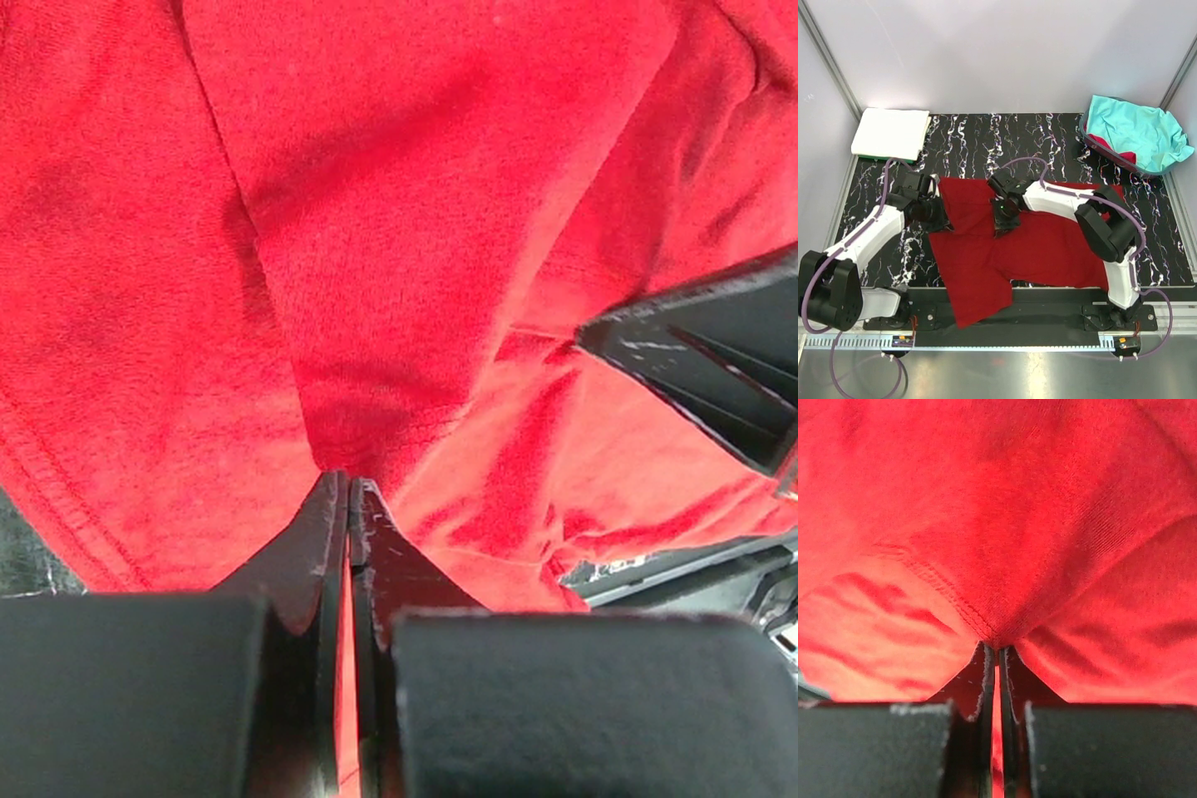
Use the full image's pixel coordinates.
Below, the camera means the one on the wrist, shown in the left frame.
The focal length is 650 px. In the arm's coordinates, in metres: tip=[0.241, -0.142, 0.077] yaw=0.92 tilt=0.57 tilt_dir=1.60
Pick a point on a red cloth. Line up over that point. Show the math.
Red cloth: at (372, 302)
Going straight down, the gripper lands at: (306, 434)
Offset right in the image ~ 0.023 m
Offset up in the image ~ 0.031 m
Image right, in the arm's axes = (cos(yaw), sin(yaw)) = (cos(0.92), sin(0.92)) = (0.606, 0.796)
Image up, in the arm's axes = (-sin(yaw), cos(yaw)) = (-0.796, 0.606)
Move = offset right * image right + offset up * image up = 0.023 * (0.606, 0.796) + 0.031 * (-0.796, 0.606) = (-0.011, 0.037) m
New position = tip + move = (0.241, -0.142) + (-0.011, 0.037) = (0.230, -0.105) m
Distance to move = sqrt((-0.011)**2 + 0.037**2) = 0.039 m
Already lined up (within 0.02 m)? 0.039 >= 0.02, so no
